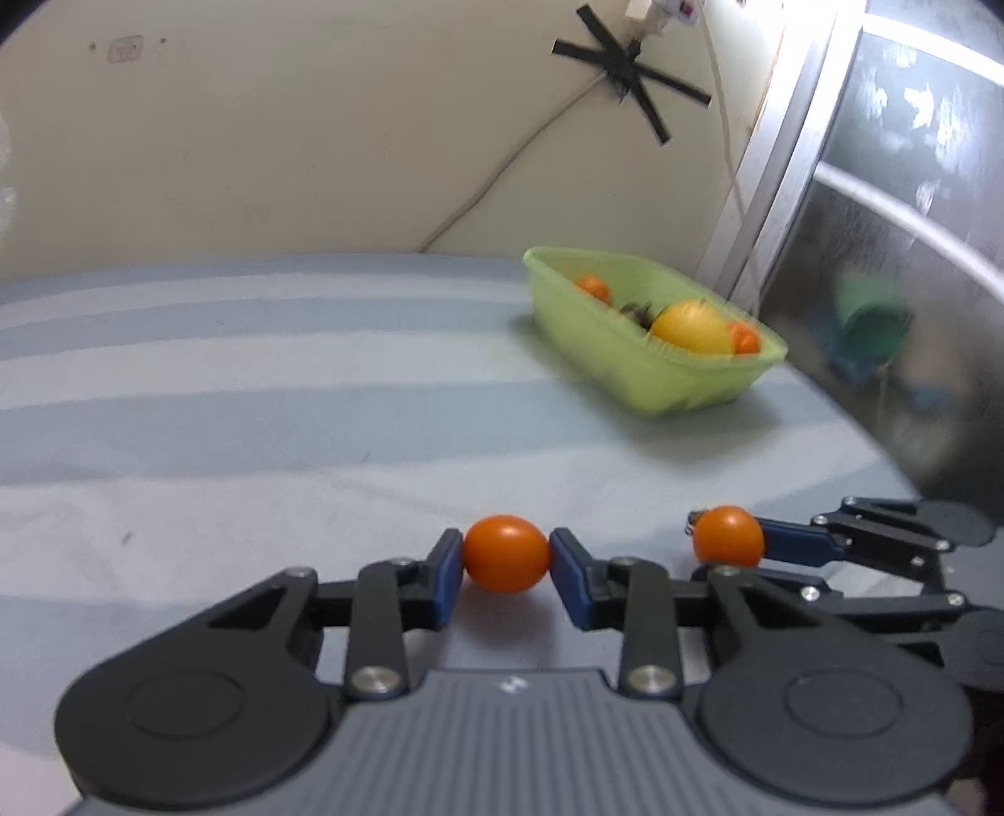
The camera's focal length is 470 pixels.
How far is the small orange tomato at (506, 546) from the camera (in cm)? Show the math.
Real size ≈ 2.5 cm
Edges: (506, 515), (506, 594)
Size in pixels = 594 − 515 = 79 px
Distance from the camera = focal length × real size ÷ size in pixels = 470 × 2.5 ÷ 79 = 14.9 cm
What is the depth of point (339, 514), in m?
0.181
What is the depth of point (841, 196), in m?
0.470
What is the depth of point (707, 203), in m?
0.586
